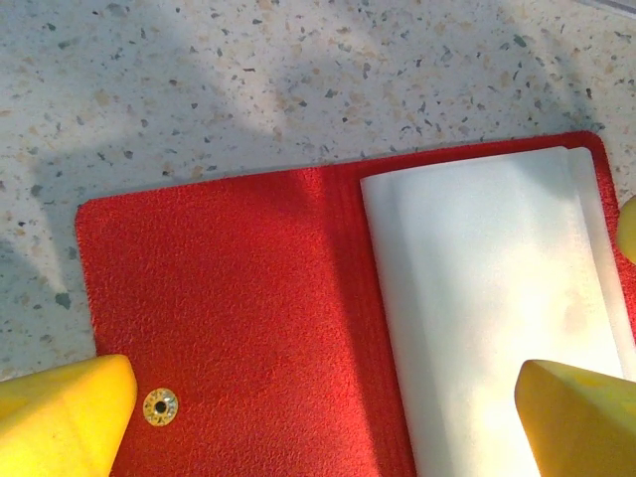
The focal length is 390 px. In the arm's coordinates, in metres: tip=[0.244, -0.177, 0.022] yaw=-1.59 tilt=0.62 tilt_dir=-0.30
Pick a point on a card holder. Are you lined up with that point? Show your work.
Card holder: pixel (249, 299)
Where the gripper would land, going straight down: (315, 370)
Error right in the image ~ -0.018 m
Error up in the image ~ 0.019 m
Image right, in the arm's axes = (cos(yaw), sin(yaw)) = (cos(-1.59), sin(-1.59)) = (-0.019, -1.000)
Image up, in the arm's axes = (-sin(yaw), cos(yaw)) = (1.000, -0.019)
Move = error right * image right + error up * image up = -0.018 * (-0.019, -1.000) + 0.019 * (1.000, -0.019) = (0.019, 0.018) m
New position = tip + move = (0.244, -0.177) + (0.019, 0.018) = (0.263, -0.159) m
Length of the move = sqrt(0.019**2 + 0.018**2) = 0.026 m
Lined up (within 0.02 m)? 0.026 >= 0.02, so no
